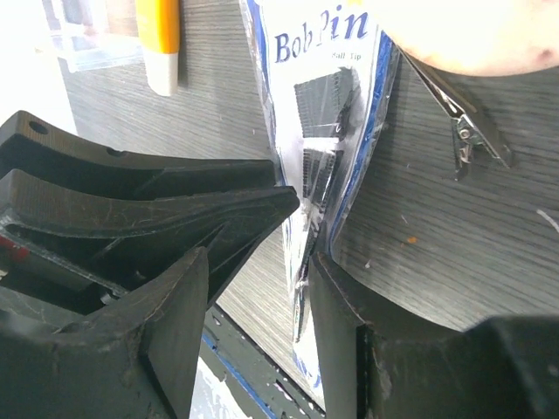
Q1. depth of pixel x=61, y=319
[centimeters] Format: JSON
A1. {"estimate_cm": 13.7}

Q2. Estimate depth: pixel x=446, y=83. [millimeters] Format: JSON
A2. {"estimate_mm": 120}

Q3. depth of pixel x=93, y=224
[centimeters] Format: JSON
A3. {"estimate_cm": 12.6}

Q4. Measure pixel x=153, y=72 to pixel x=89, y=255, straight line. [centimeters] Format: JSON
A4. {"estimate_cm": 15.6}

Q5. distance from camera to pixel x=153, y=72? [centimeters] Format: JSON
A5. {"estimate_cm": 24.7}

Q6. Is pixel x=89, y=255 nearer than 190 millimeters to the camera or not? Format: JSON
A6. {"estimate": true}

